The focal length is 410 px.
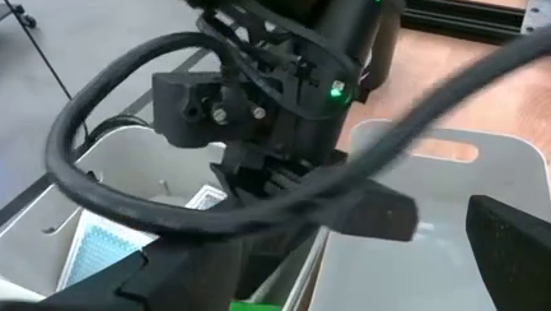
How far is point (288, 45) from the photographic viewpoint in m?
0.187

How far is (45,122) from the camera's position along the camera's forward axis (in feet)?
6.306

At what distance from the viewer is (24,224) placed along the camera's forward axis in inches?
12.02

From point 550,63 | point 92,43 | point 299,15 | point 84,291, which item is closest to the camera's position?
point 84,291

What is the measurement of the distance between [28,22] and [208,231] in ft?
10.141

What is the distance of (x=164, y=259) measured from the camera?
0.074 meters

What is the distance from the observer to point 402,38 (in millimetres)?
535

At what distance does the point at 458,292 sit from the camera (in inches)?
11.55

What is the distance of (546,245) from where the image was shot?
71 mm

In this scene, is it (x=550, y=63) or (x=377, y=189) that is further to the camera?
(x=550, y=63)

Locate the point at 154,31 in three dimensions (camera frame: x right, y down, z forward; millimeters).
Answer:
(-697, -723, 2438)

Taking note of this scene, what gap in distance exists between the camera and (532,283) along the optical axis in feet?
0.248

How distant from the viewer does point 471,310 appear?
28.4cm

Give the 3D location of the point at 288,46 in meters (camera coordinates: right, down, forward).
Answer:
(0.006, -0.050, 0.187)

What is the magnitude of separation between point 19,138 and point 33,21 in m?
1.183

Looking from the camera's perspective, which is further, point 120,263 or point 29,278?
point 29,278

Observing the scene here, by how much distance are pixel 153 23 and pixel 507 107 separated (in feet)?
7.926

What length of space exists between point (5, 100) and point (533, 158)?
92.46 inches

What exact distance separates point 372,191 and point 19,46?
2808mm

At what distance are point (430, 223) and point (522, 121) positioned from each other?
0.171 m

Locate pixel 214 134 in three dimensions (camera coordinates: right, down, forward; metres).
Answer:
(-0.027, -0.010, 0.192)

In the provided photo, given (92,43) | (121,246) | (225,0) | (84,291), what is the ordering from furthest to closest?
(92,43)
(121,246)
(225,0)
(84,291)
